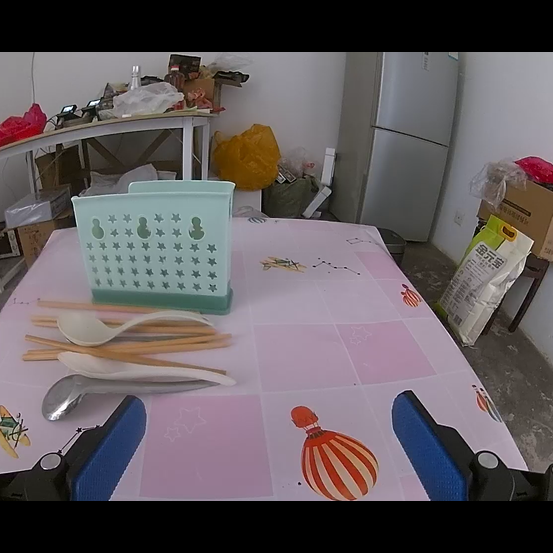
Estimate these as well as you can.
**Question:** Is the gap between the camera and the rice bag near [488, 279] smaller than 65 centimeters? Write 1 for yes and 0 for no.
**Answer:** 0

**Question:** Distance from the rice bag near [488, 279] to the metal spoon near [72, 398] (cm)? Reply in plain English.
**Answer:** The distance of the metal spoon near [72, 398] from the rice bag near [488, 279] is about 132.3 centimeters.

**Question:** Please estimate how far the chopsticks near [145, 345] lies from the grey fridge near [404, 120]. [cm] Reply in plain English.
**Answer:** The estimated distance from the grey fridge near [404, 120] to the chopsticks near [145, 345] is 194.0 centimeters.

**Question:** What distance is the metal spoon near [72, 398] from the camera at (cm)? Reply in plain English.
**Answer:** Relative to the camera, the metal spoon near [72, 398] sits at a depth of 20.0 centimeters.

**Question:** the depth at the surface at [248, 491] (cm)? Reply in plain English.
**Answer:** Relative to the camera, the surface at [248, 491] sits at a depth of 17.5 centimeters.

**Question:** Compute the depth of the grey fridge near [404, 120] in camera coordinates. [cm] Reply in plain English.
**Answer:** The distance from the camera to the grey fridge near [404, 120] is 161.6 centimeters.

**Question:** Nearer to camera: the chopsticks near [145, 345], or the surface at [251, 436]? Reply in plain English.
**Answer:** Of the chopsticks near [145, 345] and the surface at [251, 436], the shallower in depth is the surface at [251, 436].

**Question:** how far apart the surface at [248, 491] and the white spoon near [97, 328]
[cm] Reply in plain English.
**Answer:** Measured point to point, the surface at [248, 491] and the white spoon near [97, 328] are 23.5 centimeters apart.

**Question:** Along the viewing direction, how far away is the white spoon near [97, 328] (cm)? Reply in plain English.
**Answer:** The white spoon near [97, 328] has a depth from the camera of 29.2 centimeters.

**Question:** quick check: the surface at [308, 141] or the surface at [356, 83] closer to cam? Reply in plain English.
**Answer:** Comparing how far the surface at [308, 141] and the surface at [356, 83] are from the camera, the nearer is the surface at [356, 83].

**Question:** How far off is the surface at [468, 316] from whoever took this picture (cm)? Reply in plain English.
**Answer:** Measured from the camera, the surface at [468, 316] is 108.2 centimeters away.

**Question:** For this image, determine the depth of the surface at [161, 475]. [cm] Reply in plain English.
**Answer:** The depth of the surface at [161, 475] is 17.6 centimeters.

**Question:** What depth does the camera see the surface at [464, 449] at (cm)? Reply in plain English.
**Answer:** The range from the camera to the surface at [464, 449] is 6.4 centimeters.

